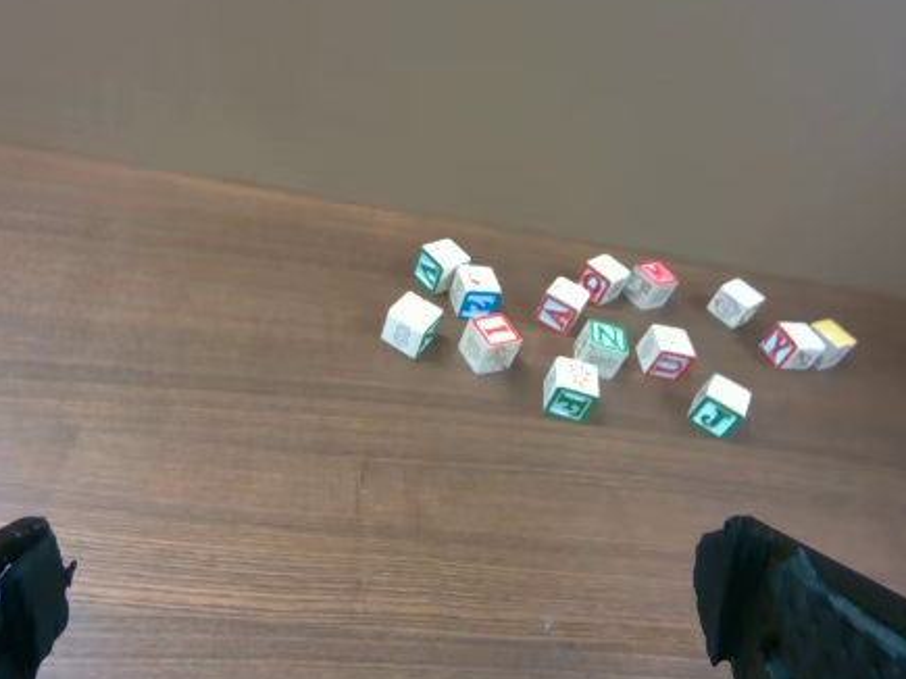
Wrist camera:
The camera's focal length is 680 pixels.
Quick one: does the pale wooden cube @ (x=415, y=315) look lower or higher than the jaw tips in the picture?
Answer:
higher
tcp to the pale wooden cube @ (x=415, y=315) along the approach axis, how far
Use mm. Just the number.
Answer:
356
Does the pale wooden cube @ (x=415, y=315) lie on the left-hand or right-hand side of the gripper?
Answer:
right
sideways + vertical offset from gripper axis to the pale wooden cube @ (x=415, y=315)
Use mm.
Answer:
right 15 and down 138
